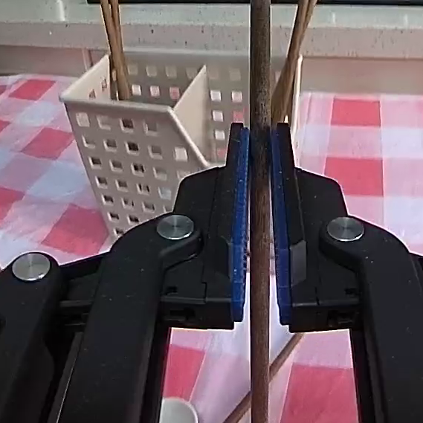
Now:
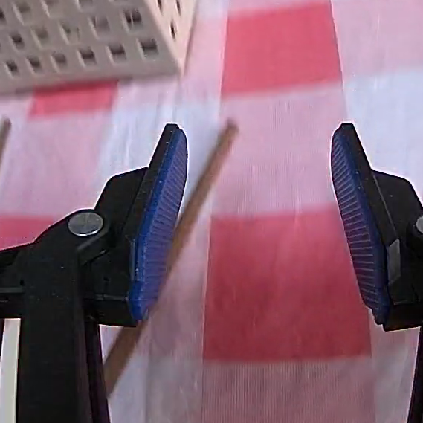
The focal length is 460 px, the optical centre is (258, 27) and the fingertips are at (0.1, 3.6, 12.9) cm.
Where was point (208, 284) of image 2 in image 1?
[286, 400]
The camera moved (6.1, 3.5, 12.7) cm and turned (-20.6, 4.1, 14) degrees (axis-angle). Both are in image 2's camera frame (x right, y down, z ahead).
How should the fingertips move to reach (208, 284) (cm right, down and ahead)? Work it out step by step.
Match in image 1: (286, 400)
Lens distortion: too large to triangulate
Estimated depth ≈ 14.6 cm
Right of the camera ≈ -1.8 cm
Down from the camera ≈ 9.3 cm
From the fingertips = (right, down, depth) - fingertips = (-1.8, 9.3, 14.6) - (0.1, 3.6, 12.9) = (-1.9, 5.7, 1.7) cm
Between the fingers? no
